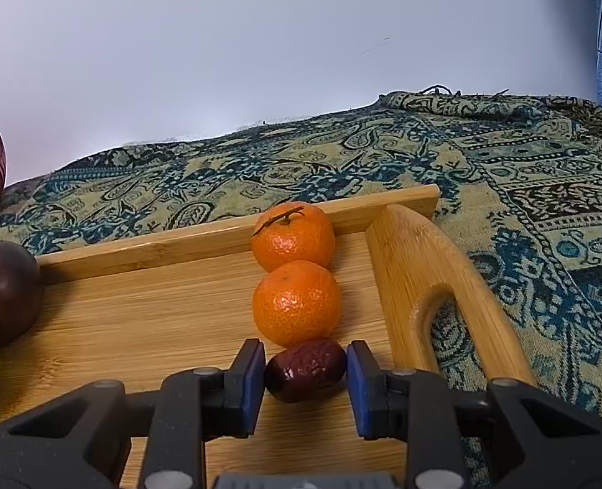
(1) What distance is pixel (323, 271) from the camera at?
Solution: 185mm
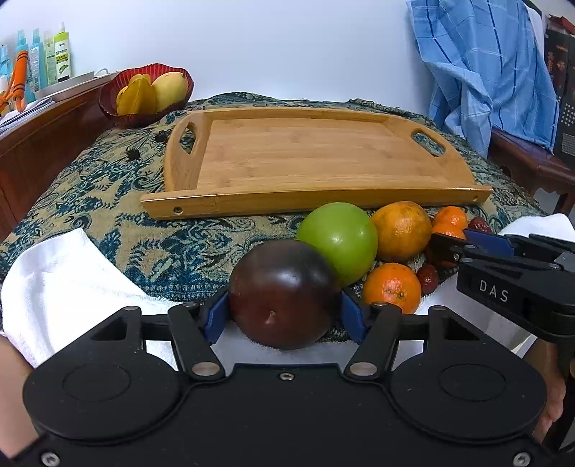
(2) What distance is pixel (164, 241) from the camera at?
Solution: 204mm
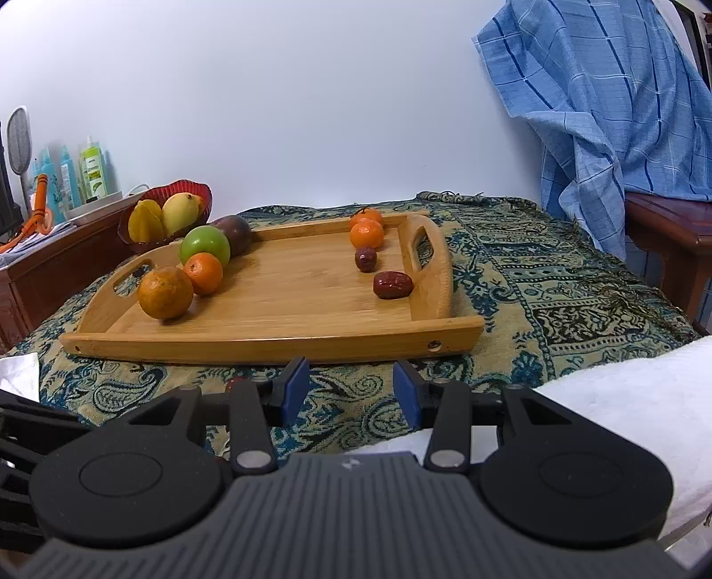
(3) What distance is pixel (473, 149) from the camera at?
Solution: 685mm
